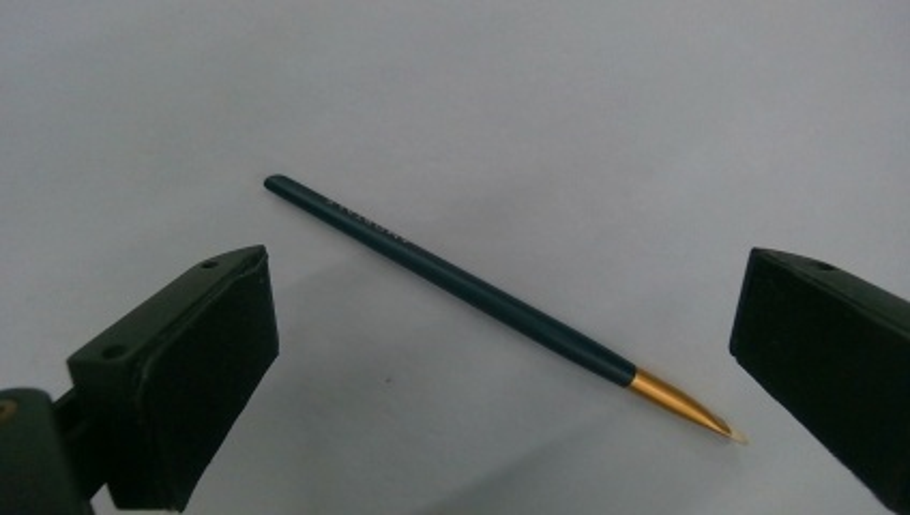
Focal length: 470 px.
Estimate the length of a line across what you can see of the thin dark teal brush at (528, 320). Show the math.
True span ≈ 15.7 cm
Edge pixels: (269, 177), (740, 438)
Span in the image = √((740 − 269)² + (438 − 177)²) = 538 px
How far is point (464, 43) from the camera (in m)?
0.13
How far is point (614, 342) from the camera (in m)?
0.14
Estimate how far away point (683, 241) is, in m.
0.14
